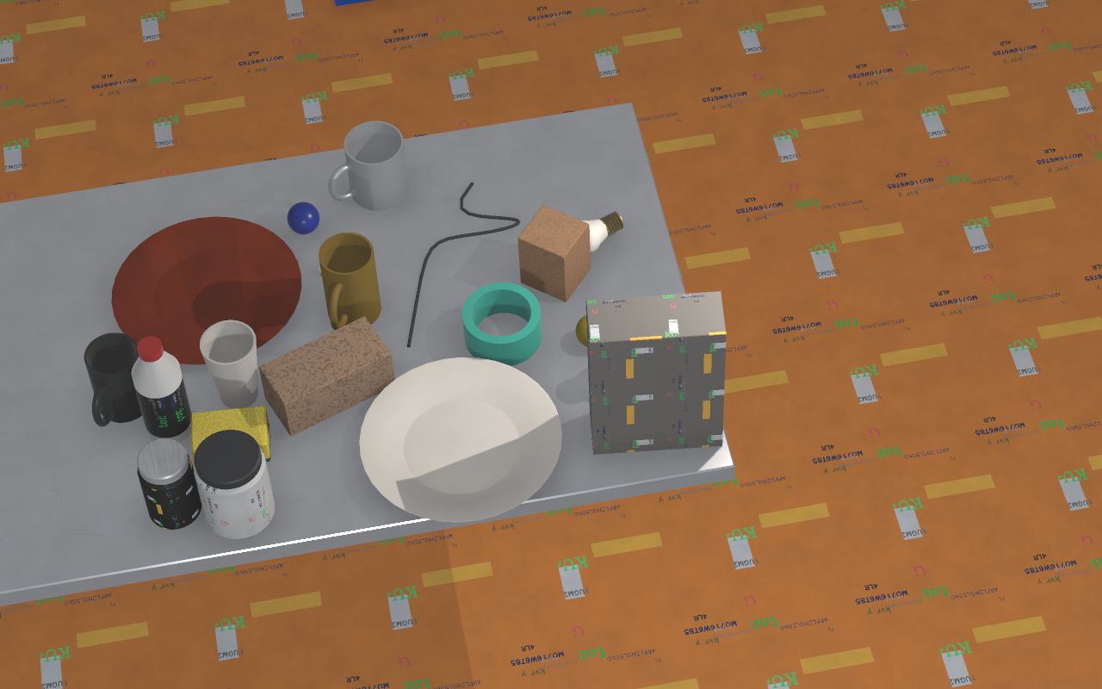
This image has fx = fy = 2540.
(1) Find the distance between point [781, 661] and the ball at [303, 218].
a. 2.3 meters
b. 0.6 meters
c. 1.2 meters
d. 4.7 meters
Solution: c
(2) From the camera, how far is point [374, 535]?
a. 3.1 meters
b. 1.6 meters
c. 0.4 meters
d. 0.8 meters
Solution: a
(3) Where along the depth axis is the ball at [303, 218], counting from the camera?
a. 3.3 meters
b. 6.8 meters
c. 4.8 meters
Solution: a
(4) The mug at [374, 167] from the cup at [232, 362], distance?
a. 0.8 meters
b. 0.4 meters
Solution: b
